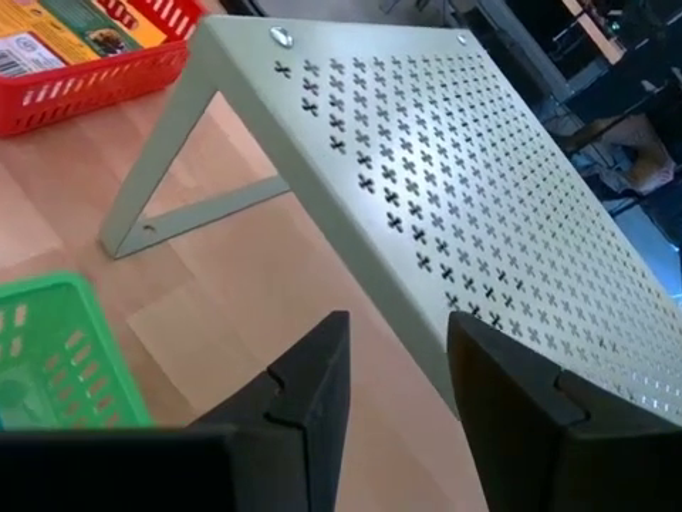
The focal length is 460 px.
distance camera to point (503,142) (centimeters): 25.4
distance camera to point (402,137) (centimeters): 18.9
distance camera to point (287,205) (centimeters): 35.4
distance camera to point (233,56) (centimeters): 14.7
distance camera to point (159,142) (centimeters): 18.7
